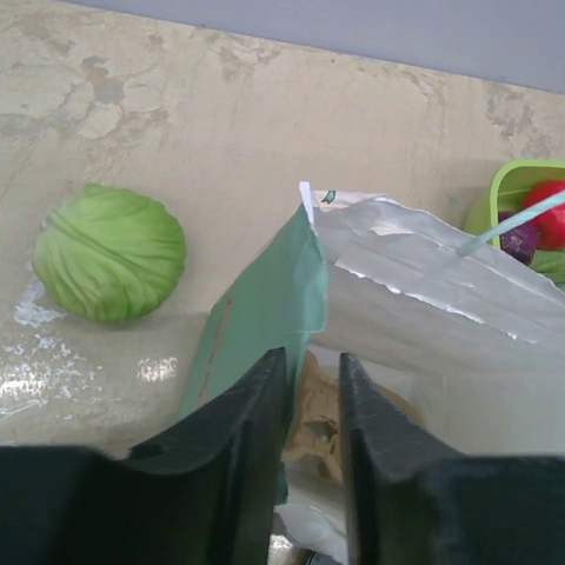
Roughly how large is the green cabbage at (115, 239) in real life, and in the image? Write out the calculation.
Actual size ≈ 9.4 cm
Endpoints: (85, 318), (134, 192)
Size in the image = √((134 − 85)² + (318 − 192)²) = 135 px
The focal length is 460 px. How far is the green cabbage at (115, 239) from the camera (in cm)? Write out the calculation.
Distance from the camera = focal length × actual size ÷ size in the image = 460 × 9.4 ÷ 135 = 32.0 cm
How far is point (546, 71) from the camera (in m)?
0.616
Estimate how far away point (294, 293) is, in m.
0.165
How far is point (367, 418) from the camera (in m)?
0.091
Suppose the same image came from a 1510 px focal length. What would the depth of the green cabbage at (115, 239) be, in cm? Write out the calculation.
Distance from the camera = focal length × actual size ÷ size in the image = 1510 × 9.4 ÷ 135 = 105.1 cm
